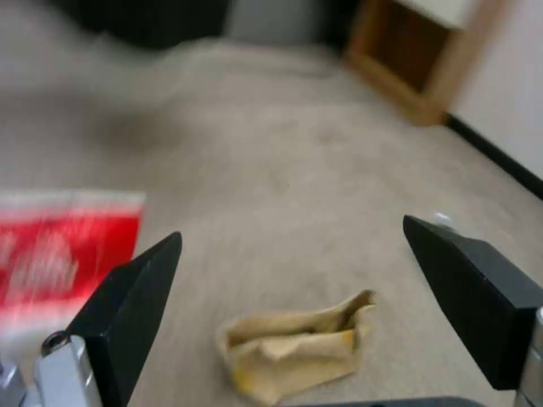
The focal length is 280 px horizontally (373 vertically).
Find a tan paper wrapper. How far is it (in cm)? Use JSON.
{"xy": [294, 351], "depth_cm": 28.9}
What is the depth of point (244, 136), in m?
0.653
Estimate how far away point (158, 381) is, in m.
0.274
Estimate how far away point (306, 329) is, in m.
0.326
